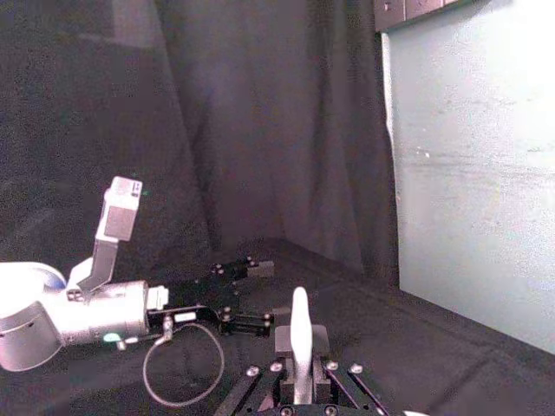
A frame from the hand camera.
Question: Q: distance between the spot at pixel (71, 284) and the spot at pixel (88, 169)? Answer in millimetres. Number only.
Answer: 460

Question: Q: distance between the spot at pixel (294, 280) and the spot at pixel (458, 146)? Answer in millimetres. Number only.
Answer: 462

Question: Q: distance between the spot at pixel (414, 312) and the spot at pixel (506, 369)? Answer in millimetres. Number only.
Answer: 138

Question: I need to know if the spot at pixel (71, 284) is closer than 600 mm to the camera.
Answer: Yep

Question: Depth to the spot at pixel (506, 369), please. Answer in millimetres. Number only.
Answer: 378

